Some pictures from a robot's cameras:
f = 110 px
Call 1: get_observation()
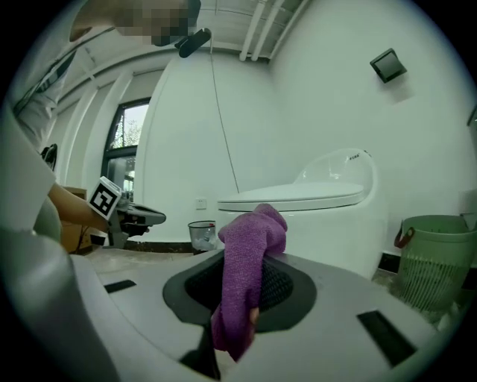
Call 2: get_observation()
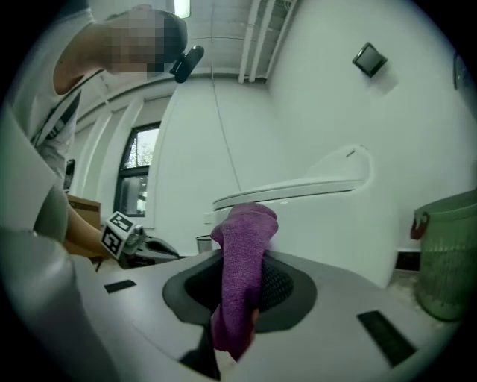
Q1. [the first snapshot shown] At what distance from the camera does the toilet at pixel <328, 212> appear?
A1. 15.2 cm

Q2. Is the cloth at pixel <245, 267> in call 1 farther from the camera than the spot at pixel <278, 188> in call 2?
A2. Nope

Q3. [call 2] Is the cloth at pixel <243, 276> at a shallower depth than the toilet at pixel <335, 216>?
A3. Yep

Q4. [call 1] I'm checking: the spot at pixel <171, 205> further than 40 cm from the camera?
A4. Yep

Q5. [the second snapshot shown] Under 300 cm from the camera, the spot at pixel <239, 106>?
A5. Yep

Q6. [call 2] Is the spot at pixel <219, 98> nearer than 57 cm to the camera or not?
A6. Nope

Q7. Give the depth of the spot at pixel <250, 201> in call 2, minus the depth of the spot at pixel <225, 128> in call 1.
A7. -86.2 cm

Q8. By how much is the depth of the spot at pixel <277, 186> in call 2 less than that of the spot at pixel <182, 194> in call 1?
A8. 75.5 cm

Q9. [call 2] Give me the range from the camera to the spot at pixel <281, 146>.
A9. 124.4 cm

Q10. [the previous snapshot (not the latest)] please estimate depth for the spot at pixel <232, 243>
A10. 8.7 cm

